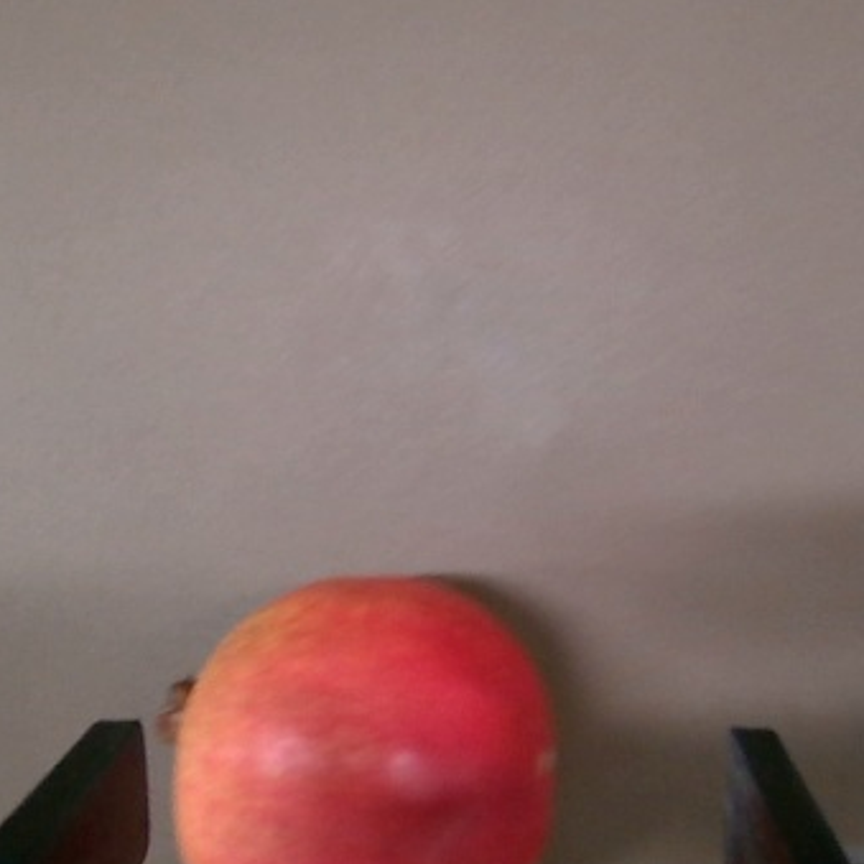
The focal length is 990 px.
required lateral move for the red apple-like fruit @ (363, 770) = Left.
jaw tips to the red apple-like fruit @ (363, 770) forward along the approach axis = 0.013 meters.
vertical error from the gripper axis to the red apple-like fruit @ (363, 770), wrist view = Down by 0.010 meters.
